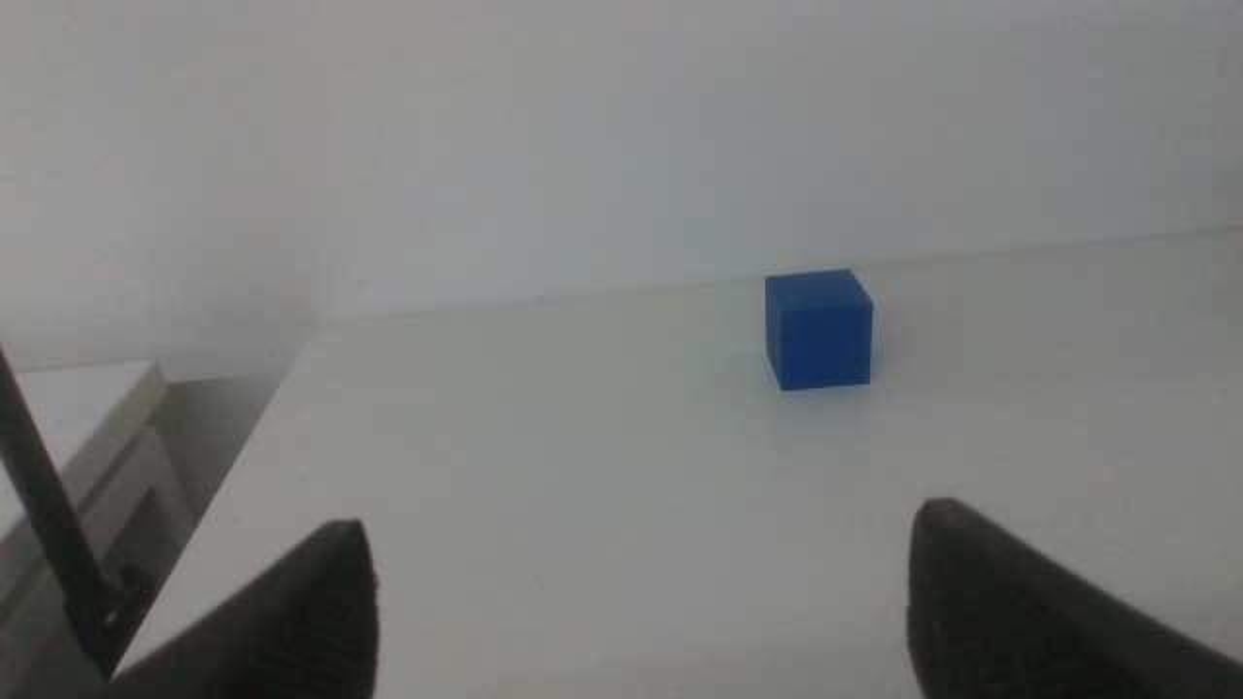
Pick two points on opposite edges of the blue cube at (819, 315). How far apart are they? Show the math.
True span ≈ 6.9 cm
Endpoints: (817, 271), (823, 386)
Span in pixels = √((823 - 817)² + (386 - 271)²) = 115 px
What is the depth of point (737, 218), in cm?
61.9
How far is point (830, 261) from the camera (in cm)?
63.8
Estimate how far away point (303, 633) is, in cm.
9.5
